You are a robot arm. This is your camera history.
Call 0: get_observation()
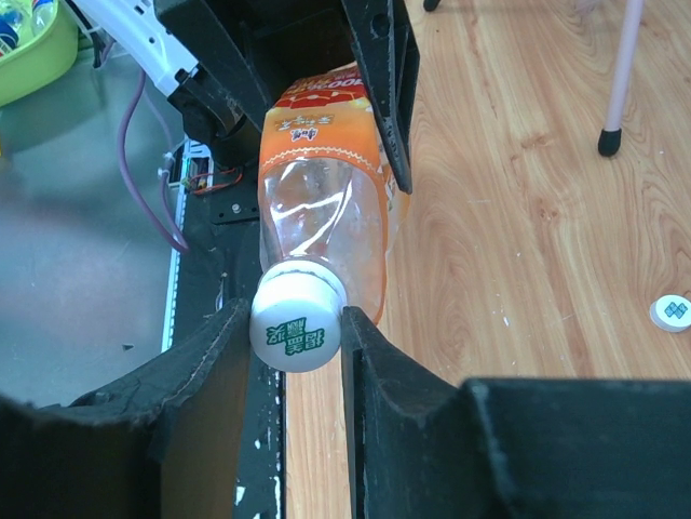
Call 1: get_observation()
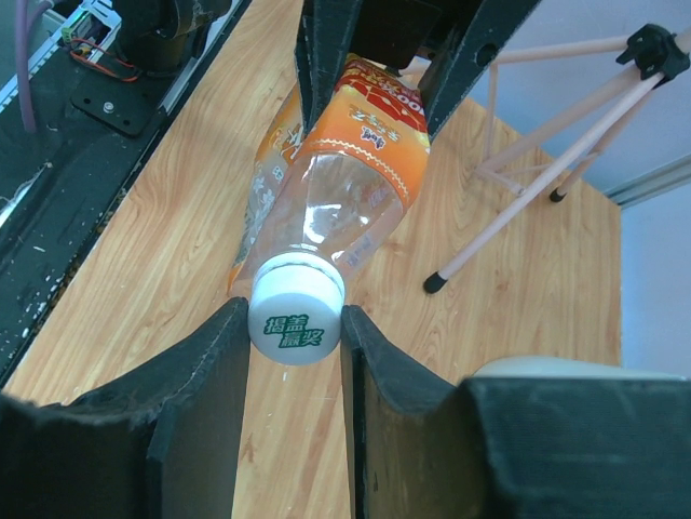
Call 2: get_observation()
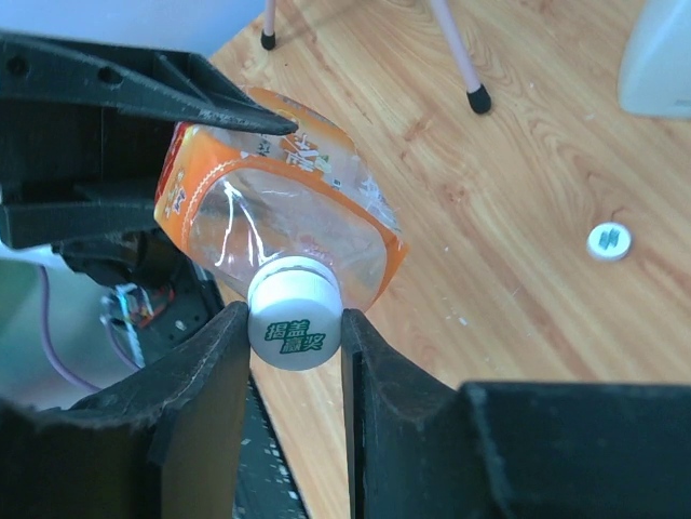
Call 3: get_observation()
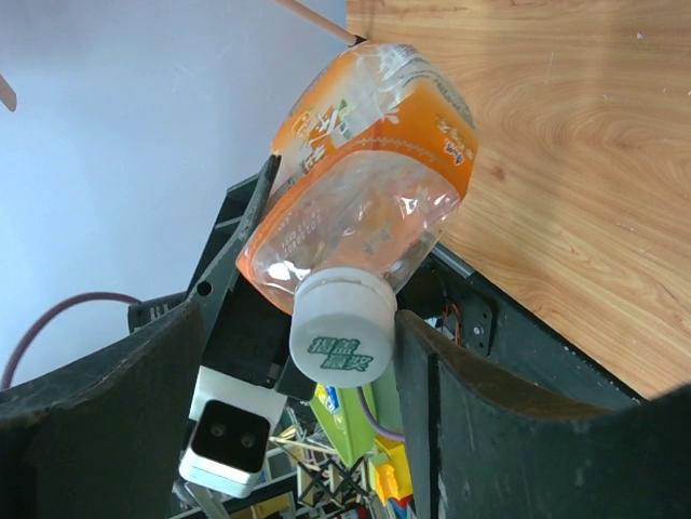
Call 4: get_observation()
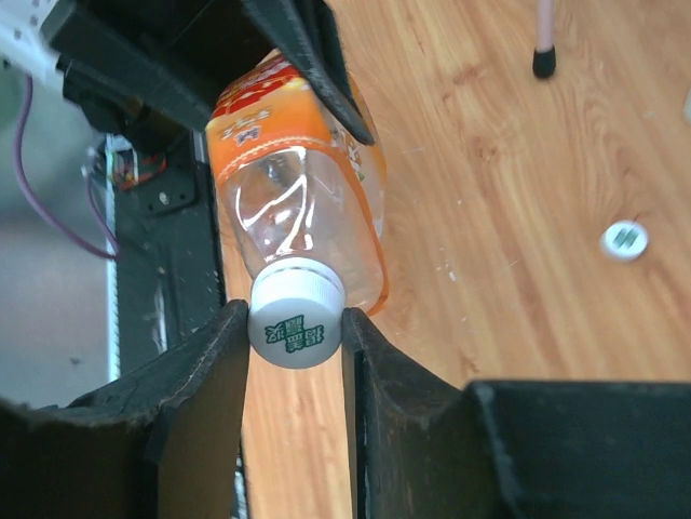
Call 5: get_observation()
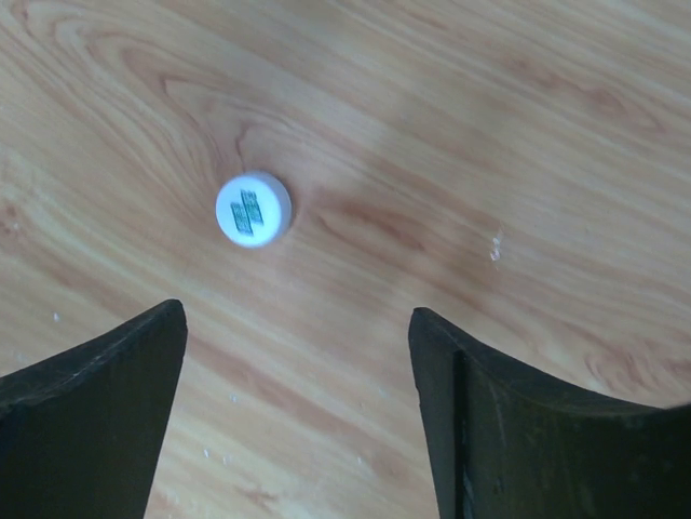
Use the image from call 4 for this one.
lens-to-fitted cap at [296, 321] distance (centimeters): 14.0
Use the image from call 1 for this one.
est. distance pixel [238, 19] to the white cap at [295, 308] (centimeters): 53.7
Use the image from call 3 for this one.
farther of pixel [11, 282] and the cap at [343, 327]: pixel [11, 282]
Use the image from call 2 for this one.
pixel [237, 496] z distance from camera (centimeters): 44.9
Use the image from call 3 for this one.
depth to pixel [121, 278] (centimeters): 71.7
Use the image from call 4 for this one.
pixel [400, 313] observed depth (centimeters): 40.7
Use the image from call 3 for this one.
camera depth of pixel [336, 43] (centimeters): 68.3
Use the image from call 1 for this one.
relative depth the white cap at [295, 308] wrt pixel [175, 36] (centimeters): -24.9
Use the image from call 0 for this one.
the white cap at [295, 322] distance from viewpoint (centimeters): 13.9
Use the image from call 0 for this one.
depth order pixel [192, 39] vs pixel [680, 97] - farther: pixel [680, 97]
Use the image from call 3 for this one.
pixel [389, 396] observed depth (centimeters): 86.0
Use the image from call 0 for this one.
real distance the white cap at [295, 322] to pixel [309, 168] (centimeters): 6.0
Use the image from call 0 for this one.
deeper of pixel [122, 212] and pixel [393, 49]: pixel [122, 212]
